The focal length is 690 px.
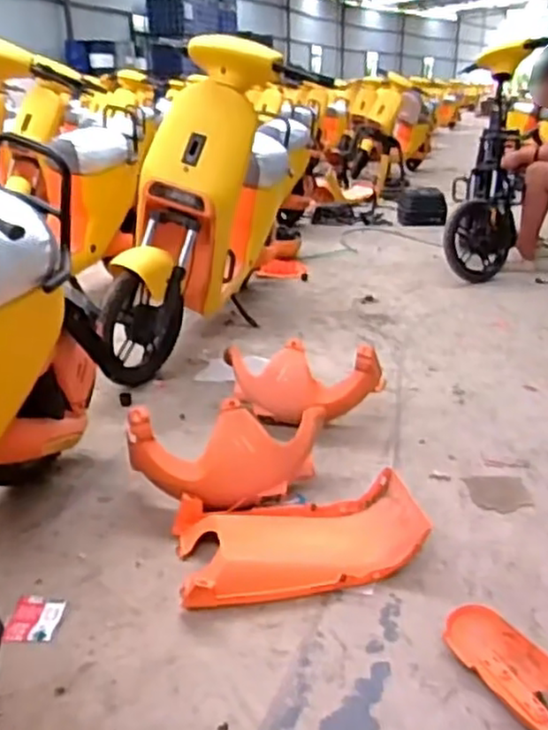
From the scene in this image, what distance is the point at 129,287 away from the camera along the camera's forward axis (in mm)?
2027

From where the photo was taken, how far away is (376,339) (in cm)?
249.6

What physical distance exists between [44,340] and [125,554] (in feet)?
1.473

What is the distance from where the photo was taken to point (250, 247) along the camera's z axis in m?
2.699

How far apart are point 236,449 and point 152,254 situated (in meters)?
0.821

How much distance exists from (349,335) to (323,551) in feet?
4.451

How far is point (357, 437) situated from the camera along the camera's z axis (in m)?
1.806

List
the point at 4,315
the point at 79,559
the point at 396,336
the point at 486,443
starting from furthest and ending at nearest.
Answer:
the point at 396,336
the point at 486,443
the point at 79,559
the point at 4,315

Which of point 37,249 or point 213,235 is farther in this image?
point 213,235

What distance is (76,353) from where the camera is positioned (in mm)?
1452

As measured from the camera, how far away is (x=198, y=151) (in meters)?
2.065

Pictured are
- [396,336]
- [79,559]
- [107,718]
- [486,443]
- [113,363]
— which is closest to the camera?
[107,718]

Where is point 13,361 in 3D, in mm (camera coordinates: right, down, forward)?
(-460, -6, 1242)

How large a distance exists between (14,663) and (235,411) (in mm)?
605

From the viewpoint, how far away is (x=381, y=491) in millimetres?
1448

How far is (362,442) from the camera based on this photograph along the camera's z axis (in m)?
1.776

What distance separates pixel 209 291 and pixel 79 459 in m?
0.804

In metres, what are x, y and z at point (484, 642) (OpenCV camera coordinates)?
(0.348, 0.458, 1.112)

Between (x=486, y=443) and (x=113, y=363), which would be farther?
(x=113, y=363)

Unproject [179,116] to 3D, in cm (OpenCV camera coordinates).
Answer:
(-27.6, -73.2, 206.2)

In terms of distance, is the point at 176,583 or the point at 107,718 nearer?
the point at 107,718

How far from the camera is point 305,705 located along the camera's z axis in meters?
1.014

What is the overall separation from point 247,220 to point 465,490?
1.386m
